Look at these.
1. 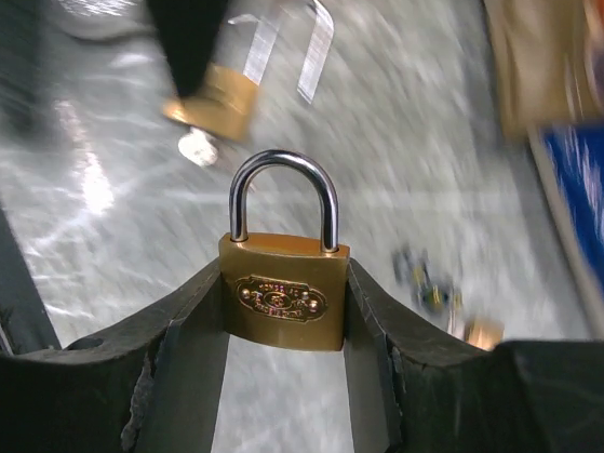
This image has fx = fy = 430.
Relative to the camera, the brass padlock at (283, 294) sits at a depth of 127 mm.
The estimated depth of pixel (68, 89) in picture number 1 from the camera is 291 mm.
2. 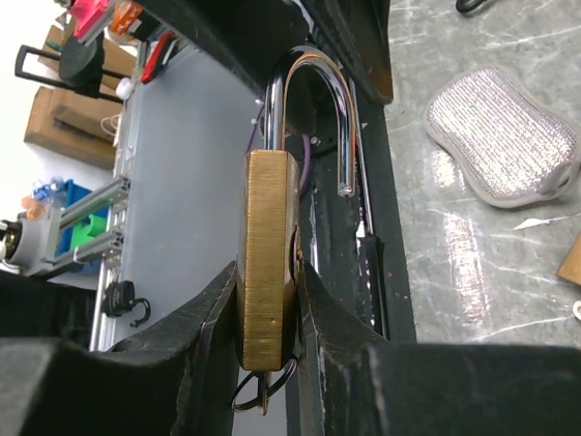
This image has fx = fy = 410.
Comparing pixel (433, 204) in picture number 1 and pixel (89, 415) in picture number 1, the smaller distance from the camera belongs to pixel (89, 415) in picture number 1.
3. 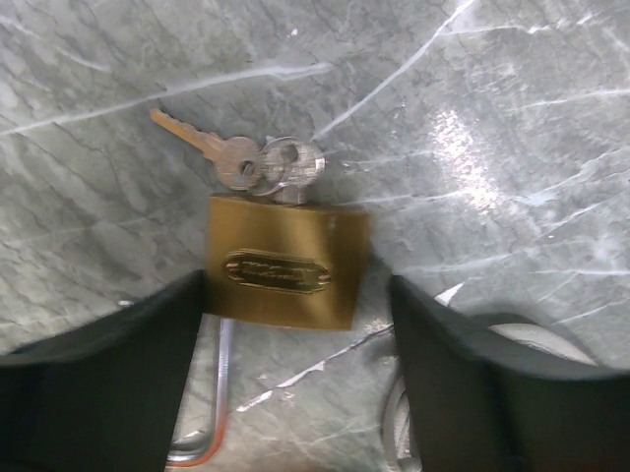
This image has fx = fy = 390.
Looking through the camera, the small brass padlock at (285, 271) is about 136 mm away.
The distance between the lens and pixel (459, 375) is 80 mm.
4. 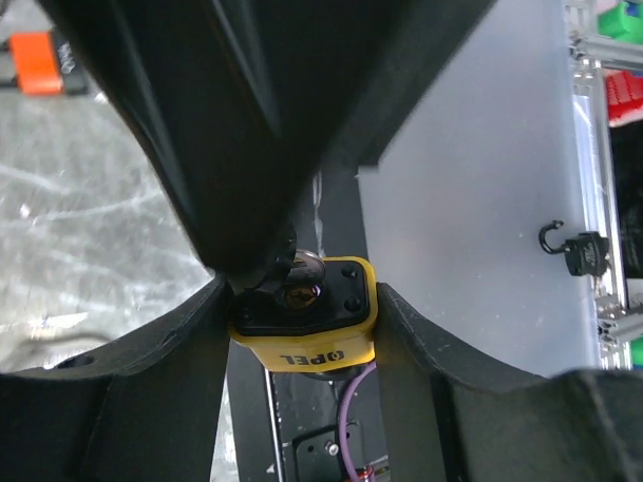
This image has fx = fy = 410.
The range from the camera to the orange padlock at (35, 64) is 293 mm.
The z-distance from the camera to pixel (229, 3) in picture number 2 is 160 mm.
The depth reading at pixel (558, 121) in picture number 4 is 579 mm.
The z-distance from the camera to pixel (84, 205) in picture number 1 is 293 mm.
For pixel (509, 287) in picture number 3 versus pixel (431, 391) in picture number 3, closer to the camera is pixel (431, 391) in picture number 3.
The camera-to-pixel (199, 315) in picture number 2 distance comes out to 92 mm.
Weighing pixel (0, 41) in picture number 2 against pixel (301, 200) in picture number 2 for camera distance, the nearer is pixel (301, 200) in picture number 2.
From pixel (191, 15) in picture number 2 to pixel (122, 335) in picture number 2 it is 643 mm.
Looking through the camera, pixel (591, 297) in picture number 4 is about 599 mm away.
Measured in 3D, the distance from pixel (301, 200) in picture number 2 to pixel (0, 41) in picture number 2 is 2665 mm.
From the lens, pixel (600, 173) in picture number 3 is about 140 mm away.
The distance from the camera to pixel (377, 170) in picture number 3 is 141 mm.
